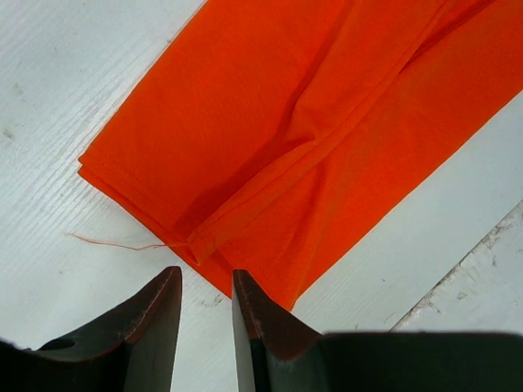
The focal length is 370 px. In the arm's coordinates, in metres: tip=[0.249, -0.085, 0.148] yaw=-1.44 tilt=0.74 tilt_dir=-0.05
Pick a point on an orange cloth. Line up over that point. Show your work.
Orange cloth: pixel (288, 119)
Where the gripper would land: (187, 235)
Error right in the picture: about 0.075 m
Error up in the picture: about 0.081 m
Picture right, in the arm's axes = (cos(yaw), sin(yaw)) = (cos(-1.44), sin(-1.44)) = (0.130, -0.991)
Picture up, in the arm's axes = (-sin(yaw), cos(yaw)) = (0.991, 0.130)
Move = error right * picture right + error up * picture up = 0.075 * (0.130, -0.991) + 0.081 * (0.991, 0.130) = (0.090, -0.064) m
New position = tip + move = (0.249, -0.085) + (0.090, -0.064) = (0.339, -0.149) m
Length of the move = sqrt(0.090^2 + (-0.064)^2) = 0.110 m
Already lined up (within 0.02 m)? 0.110 >= 0.02, so no
